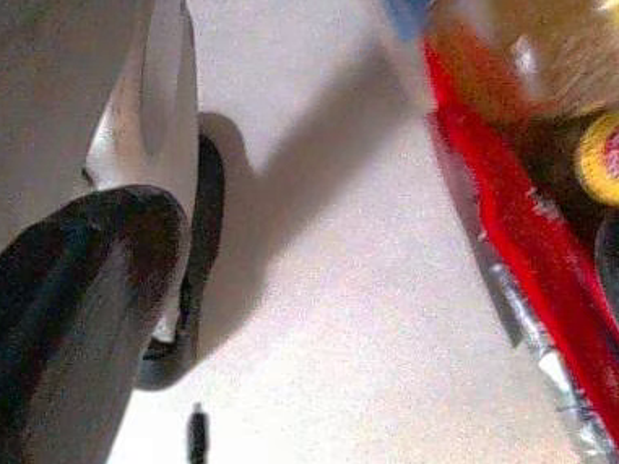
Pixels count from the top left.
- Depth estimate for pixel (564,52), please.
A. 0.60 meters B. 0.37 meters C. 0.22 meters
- C.
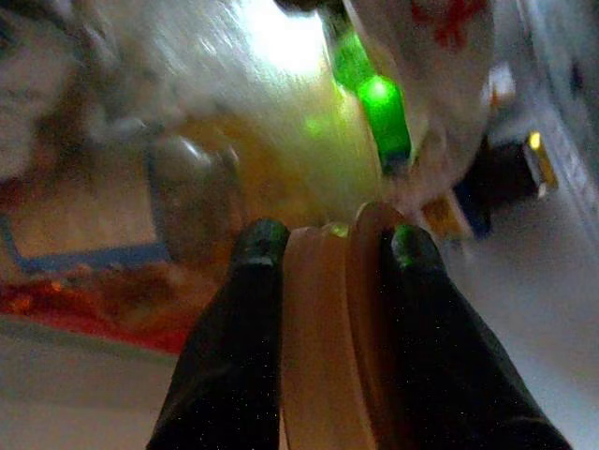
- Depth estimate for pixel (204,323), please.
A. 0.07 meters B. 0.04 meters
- A.
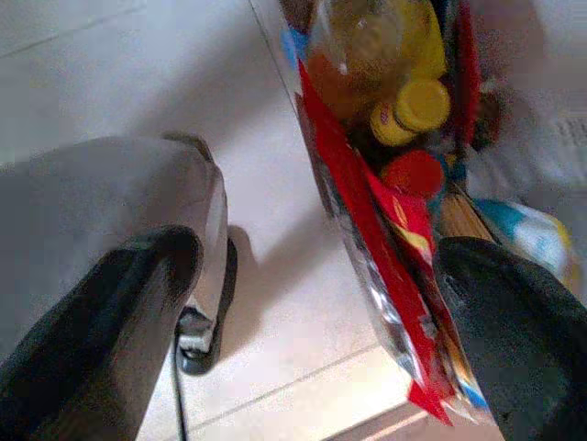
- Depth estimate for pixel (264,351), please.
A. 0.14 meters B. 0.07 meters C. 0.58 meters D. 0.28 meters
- C.
